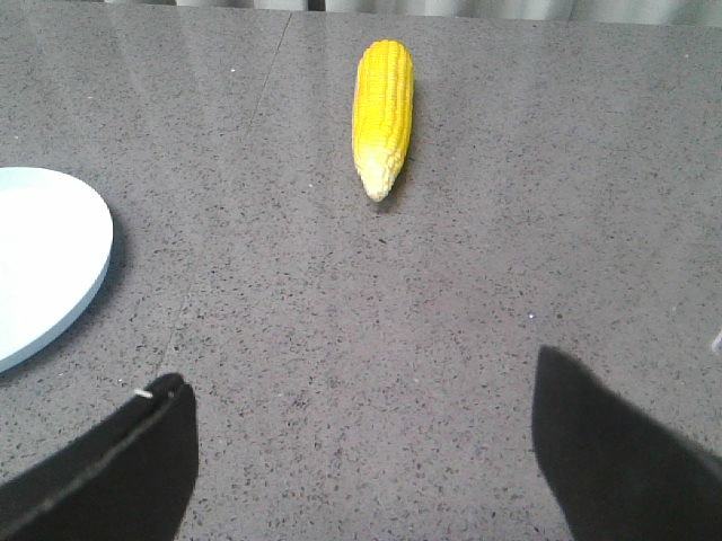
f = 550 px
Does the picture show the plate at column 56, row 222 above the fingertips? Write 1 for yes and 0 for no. 1.
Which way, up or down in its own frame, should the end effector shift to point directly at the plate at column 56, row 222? Down.
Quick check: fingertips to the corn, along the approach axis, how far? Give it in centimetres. Roughly 37.6 cm.
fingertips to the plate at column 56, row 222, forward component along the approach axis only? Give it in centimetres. Roughly 28.1 cm.
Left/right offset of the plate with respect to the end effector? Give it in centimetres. 21.8 cm left.
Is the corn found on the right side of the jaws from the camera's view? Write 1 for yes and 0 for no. 1
